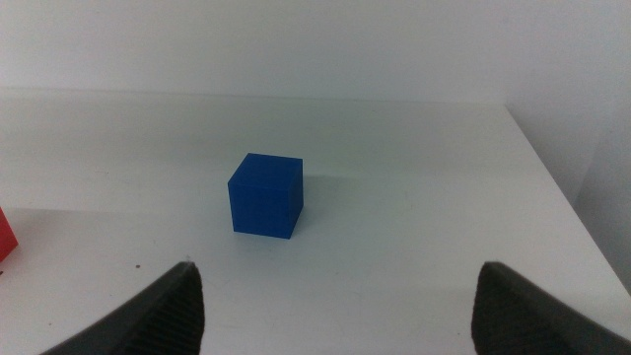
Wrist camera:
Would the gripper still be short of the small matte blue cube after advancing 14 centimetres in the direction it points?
yes
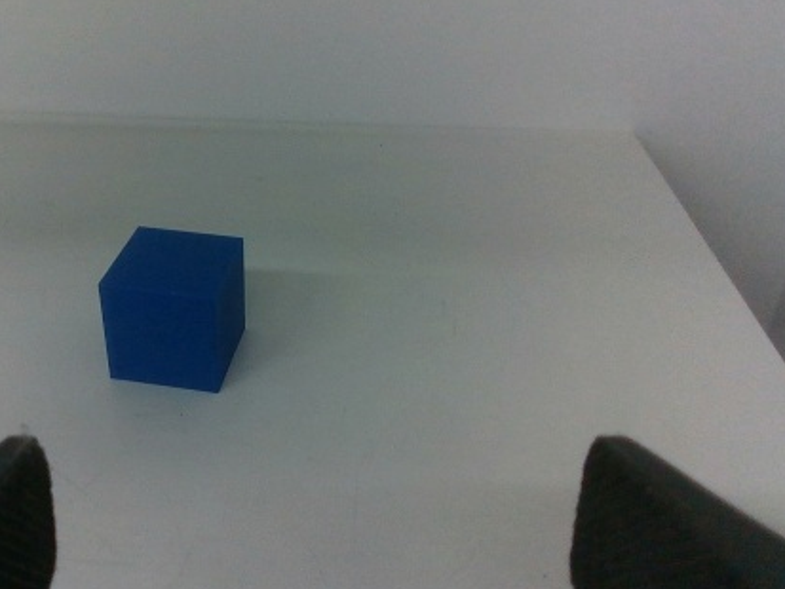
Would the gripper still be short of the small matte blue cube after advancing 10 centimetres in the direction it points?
yes
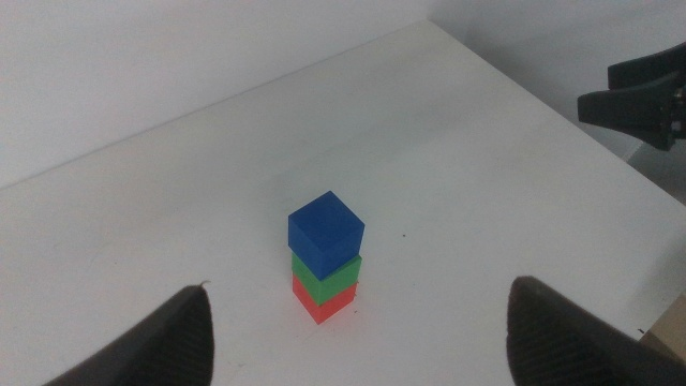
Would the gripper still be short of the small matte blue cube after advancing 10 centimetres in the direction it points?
yes
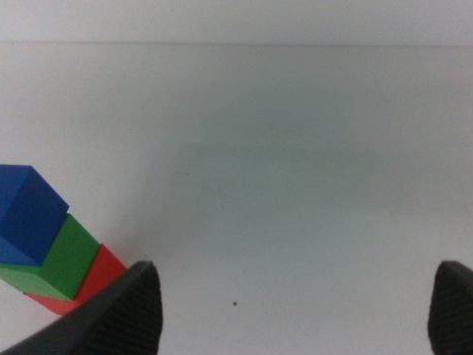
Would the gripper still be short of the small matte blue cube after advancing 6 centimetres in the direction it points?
yes
